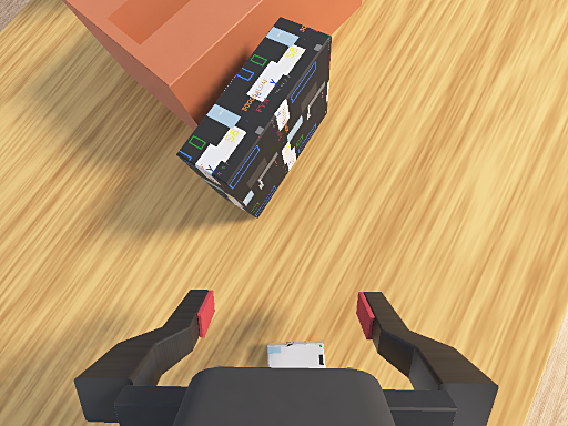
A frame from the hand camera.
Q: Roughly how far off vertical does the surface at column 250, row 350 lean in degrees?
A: 90
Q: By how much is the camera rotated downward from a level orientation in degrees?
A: 73
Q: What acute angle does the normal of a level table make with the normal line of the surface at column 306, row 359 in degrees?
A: 0
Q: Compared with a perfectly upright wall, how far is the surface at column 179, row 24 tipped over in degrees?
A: 90
